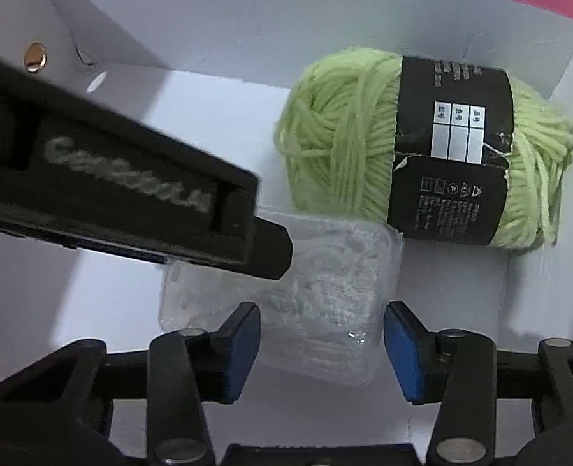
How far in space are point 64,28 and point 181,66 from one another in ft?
0.262

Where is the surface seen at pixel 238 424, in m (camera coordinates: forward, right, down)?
(0.197, -0.022, 0.084)

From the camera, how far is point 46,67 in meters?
0.246

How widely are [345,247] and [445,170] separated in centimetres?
5.9

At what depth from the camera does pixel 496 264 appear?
0.207 m

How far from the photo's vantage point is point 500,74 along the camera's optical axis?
0.544 ft

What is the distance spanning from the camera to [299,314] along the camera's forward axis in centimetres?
13.0

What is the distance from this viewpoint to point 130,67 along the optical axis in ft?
0.922

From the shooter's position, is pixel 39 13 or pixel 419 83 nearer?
pixel 419 83

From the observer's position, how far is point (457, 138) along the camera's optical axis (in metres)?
0.162

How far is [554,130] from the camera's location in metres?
0.156

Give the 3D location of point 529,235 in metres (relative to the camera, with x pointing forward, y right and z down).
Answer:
(0.177, 0.100, 0.002)

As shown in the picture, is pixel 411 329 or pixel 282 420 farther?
pixel 282 420

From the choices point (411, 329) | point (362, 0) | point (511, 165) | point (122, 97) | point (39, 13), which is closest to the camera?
point (411, 329)

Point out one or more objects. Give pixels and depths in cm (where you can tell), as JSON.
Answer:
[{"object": "lime-green yarn ball", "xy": [343, 148], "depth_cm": 17.7}, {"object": "clear plastic case", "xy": [324, 294]}]

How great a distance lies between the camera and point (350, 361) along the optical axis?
124mm

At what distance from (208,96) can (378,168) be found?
132 mm

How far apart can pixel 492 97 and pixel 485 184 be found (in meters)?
0.033
